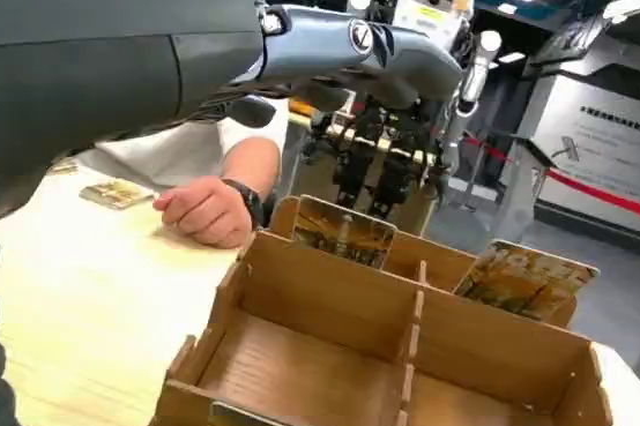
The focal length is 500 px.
**Question:** For the log: distance between the wooden divided box seen at (448, 386) and the card seen at (343, 232)?
**Answer:** Looks like 114 mm.

**Question:** What is the real-world size of the card seen at (343, 232) at its longest?
**Answer:** I make the card seen at (343, 232) about 55 mm.

**Question:** Camera-to-card seen at (343, 232) range?
**Answer:** Roughly 277 mm.

**Question:** How far away does the wooden divided box seen at (448, 386) sit from the point where this was shot?
**Answer:** 299 mm, roughly.

